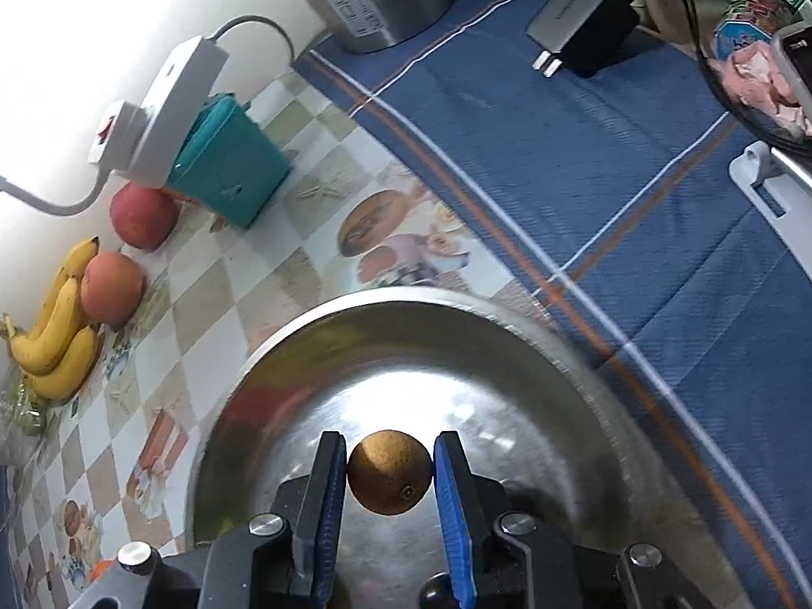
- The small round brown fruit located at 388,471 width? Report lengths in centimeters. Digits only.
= 2.5
